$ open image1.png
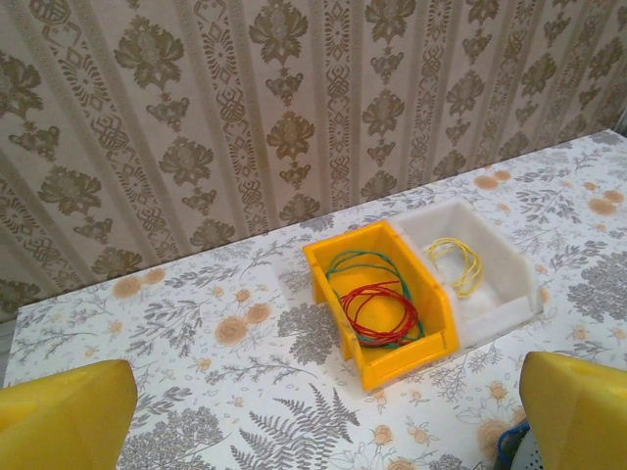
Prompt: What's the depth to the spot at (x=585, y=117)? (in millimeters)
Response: Somewhere near 726 mm.

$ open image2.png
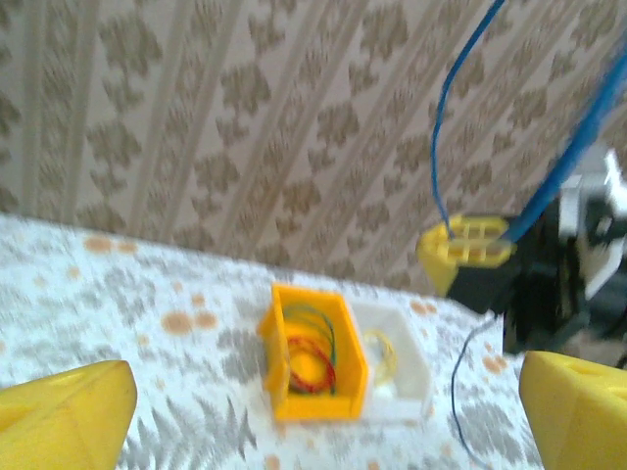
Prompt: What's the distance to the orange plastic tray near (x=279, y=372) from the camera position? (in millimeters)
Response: The camera is 474 mm from the orange plastic tray near (x=279, y=372).

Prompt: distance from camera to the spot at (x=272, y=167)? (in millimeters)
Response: 588 mm from the camera.

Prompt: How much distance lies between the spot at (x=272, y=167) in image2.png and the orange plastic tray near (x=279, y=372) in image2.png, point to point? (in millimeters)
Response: They're about 298 mm apart.

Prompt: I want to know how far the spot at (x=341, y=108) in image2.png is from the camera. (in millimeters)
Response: The spot at (x=341, y=108) in image2.png sits about 549 mm away.

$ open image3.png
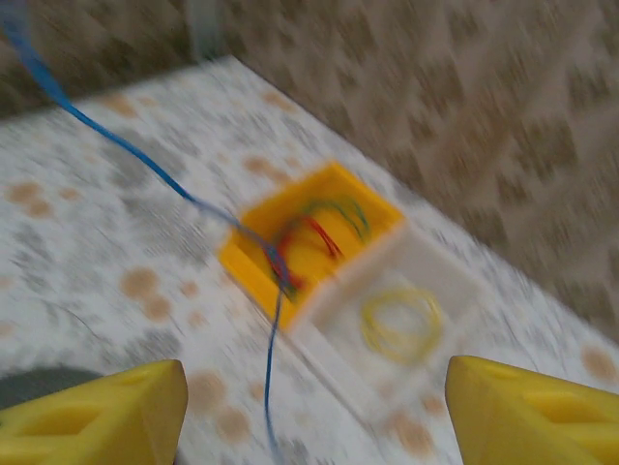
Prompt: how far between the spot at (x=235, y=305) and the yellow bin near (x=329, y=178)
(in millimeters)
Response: roughly 189 mm

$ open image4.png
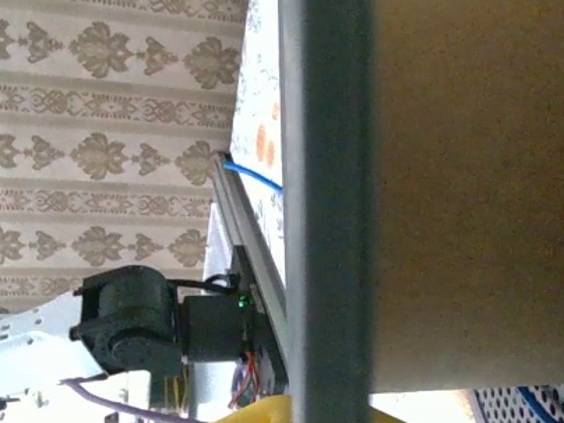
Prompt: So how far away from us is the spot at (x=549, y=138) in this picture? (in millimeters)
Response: Somewhere near 110 mm.

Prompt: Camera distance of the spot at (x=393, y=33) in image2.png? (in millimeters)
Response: Approximately 496 mm.

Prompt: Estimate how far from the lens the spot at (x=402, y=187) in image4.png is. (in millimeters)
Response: Looks like 107 mm.

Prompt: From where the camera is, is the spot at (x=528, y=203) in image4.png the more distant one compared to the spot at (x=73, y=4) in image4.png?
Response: No

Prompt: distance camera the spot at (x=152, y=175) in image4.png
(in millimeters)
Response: It's about 774 mm away.

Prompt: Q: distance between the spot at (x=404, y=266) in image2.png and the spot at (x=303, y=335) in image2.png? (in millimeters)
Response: ~296 mm

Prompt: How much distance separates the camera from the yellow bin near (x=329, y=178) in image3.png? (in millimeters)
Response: Looks like 471 mm.

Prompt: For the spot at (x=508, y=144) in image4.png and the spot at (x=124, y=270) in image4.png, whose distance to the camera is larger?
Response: The spot at (x=124, y=270) in image4.png is farther.

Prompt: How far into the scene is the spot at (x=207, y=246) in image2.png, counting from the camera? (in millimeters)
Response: Depth: 659 mm.

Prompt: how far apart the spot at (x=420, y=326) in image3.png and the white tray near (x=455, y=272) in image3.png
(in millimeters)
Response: It comes to 72 mm.

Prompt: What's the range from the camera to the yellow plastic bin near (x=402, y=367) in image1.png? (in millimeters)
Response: Depth: 414 mm.

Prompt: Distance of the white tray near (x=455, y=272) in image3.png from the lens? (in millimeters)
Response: Its depth is about 401 mm.

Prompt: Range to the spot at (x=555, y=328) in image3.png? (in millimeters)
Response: Depth: 450 mm.

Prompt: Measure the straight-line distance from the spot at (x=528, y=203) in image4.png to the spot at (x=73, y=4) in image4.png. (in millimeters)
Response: Straight line: 658 mm.

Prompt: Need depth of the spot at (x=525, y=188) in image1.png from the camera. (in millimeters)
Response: 662 mm or so.

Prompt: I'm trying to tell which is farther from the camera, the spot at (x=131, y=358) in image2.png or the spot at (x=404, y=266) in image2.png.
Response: Probably the spot at (x=404, y=266) in image2.png.

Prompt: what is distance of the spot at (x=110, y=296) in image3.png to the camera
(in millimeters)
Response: Roughly 410 mm from the viewpoint.

